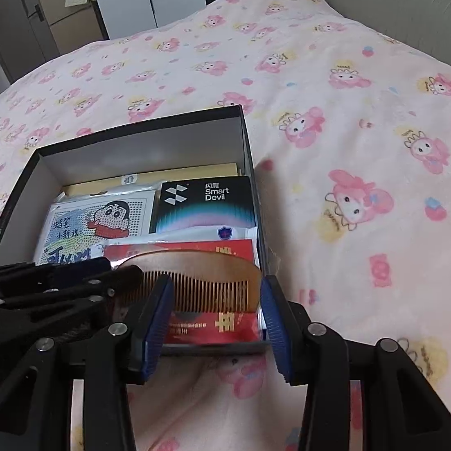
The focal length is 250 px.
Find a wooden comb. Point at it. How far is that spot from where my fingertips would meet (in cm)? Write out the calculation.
Where the fingertips would meet: pixel (218, 284), depth ~ 12.9 cm
Wooden comb: pixel (211, 282), depth ~ 19.2 cm
Ahead = object depth - fingertip depth = 19.2 - 12.9 = 6.3 cm
Right of the fingertips ~ -0.5 cm
Down from the fingertips ~ 1.6 cm
Total distance = sqrt(ahead**2 + right**2 + down**2) = sqrt(6.3**2 + (-0.5)**2 + 1.6**2) = 6.5 cm
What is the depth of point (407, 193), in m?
0.219
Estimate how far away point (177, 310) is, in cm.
18.8
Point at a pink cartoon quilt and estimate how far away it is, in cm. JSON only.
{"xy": [402, 188], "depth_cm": 22.6}
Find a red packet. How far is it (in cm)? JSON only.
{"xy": [189, 328], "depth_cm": 18.0}
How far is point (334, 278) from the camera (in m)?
0.214
